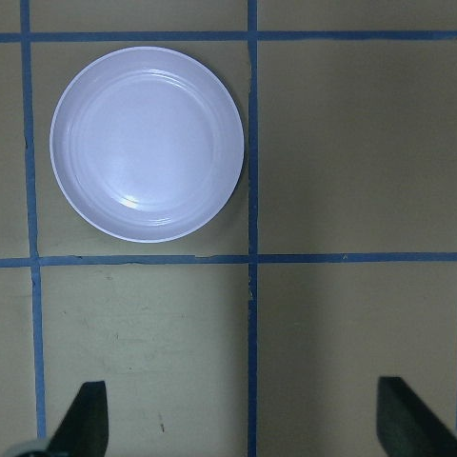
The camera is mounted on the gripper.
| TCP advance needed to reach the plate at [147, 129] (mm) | 333 |
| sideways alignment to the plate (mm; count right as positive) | -78 |
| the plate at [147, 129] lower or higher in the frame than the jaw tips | higher |
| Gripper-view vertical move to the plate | up |
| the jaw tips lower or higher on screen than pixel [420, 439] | higher |
